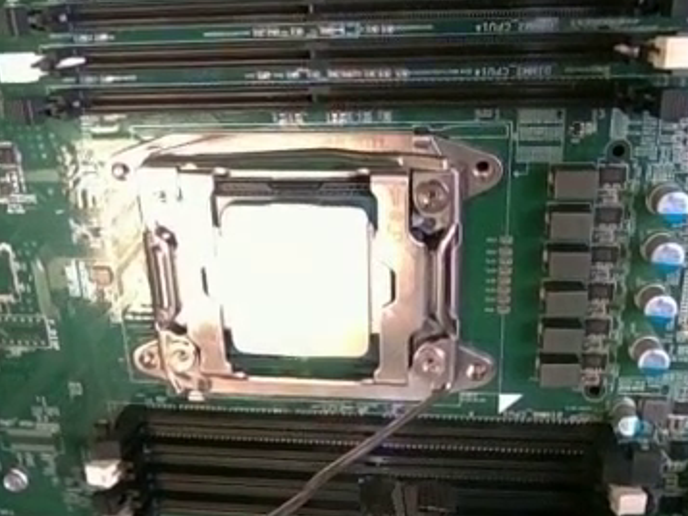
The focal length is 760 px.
1. Could you estimate how far the point at column 652, row 174 is from the camera (cm)?
18.5
2. What's the distance from my viewpoint to the point at column 608, row 447 (cm)?
20.0
3. What depth would a depth sensor at the camera report for the point at column 540, row 353 (cm)?
20.3
4. What distance is the point at column 598, row 143 from the camera at (cm)?
18.4
